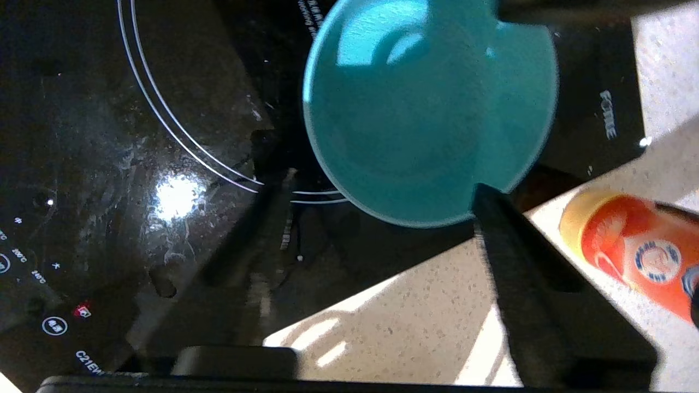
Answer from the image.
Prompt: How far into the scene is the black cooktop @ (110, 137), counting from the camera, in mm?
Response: Roughly 184 millimeters.

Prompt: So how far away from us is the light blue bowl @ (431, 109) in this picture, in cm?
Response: It's about 20.5 centimeters away.

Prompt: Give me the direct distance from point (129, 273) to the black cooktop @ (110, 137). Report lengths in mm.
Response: 80 millimeters

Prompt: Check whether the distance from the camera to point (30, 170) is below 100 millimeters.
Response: No.

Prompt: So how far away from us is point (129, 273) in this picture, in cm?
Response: About 20.7 centimeters.

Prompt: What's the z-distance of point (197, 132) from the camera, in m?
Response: Point (197, 132) sits about 0.193 meters away.

